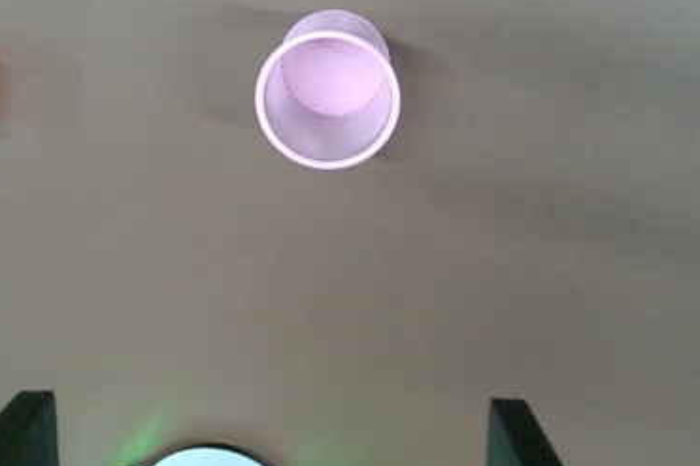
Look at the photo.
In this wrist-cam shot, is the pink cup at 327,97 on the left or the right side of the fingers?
Should be right.
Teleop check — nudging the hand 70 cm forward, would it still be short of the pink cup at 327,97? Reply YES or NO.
NO
